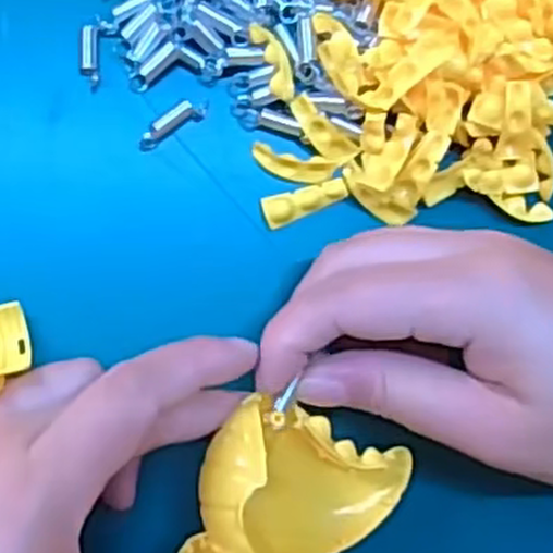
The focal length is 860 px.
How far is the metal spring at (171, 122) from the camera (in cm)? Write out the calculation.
Edges: (139, 146), (201, 109)
Physical size ≈ 2.5 cm
Apparent size = √((201 - 139)² + (146 - 109)²) = 72 px
Depth = focal length · physical size / apparent size = 860 · 2.5 / 72 = 29.9 cm
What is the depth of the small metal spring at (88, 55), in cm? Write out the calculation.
Edges: (91, 24), (91, 86)
Physical size ≈ 2.2 cm
Apparent size = 86 - 24 = 62 px
Depth = focal length · physical size / apparent size = 860 · 2.2 / 62 = 30.5 cm
